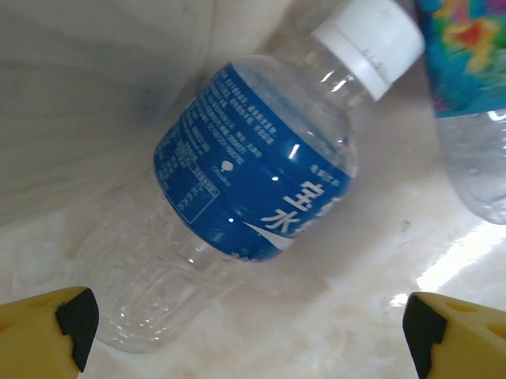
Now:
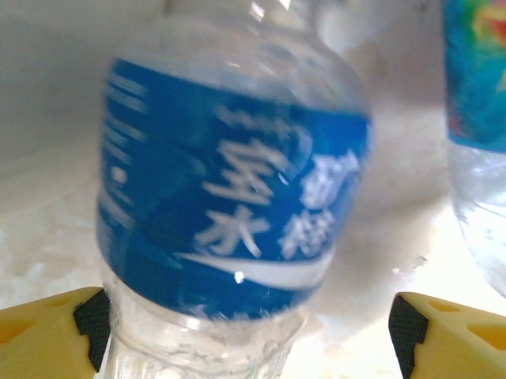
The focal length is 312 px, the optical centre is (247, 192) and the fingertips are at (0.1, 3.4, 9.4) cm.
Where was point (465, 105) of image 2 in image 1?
[445, 89]
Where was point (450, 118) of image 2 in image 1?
[436, 103]
